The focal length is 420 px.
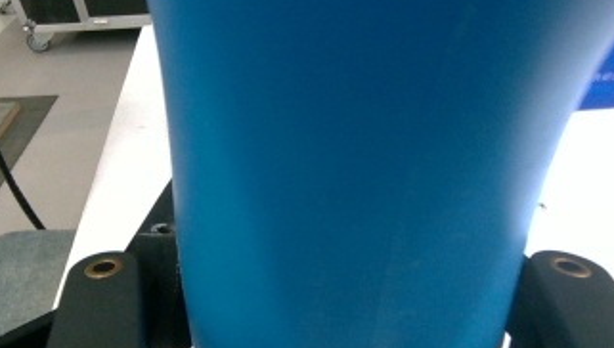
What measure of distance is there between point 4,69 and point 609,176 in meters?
2.12

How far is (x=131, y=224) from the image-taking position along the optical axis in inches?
8.86

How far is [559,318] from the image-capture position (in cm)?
6.5

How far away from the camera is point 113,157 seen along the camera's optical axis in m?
0.27

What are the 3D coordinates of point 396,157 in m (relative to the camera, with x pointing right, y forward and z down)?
(0.010, 0.049, -0.002)

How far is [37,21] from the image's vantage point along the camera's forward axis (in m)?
1.69

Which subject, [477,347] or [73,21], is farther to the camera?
[73,21]

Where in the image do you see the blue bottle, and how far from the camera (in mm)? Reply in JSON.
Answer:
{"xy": [345, 150], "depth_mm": 48}

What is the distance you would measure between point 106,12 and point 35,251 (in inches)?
67.48

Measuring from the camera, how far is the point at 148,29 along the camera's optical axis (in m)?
0.42

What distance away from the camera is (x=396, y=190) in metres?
0.05

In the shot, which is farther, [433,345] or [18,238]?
[18,238]

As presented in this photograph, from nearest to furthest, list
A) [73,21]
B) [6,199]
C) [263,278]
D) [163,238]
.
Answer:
1. [263,278]
2. [163,238]
3. [6,199]
4. [73,21]

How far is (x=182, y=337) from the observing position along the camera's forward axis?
3.09 inches

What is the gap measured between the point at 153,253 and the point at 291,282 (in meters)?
0.04

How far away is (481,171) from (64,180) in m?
1.37

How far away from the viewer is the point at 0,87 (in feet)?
5.21

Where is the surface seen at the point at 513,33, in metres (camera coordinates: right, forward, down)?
(0.020, 0.043, -0.014)
